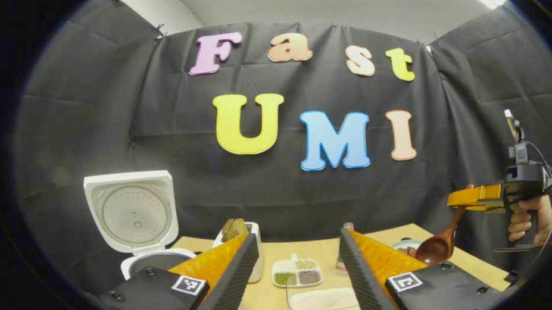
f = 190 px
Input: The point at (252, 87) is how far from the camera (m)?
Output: 0.932
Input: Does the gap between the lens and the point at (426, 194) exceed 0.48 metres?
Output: yes
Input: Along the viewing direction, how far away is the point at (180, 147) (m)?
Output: 0.905
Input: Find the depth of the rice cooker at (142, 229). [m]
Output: 0.408
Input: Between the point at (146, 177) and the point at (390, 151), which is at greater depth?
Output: point at (390, 151)
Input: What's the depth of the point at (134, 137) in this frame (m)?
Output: 0.878
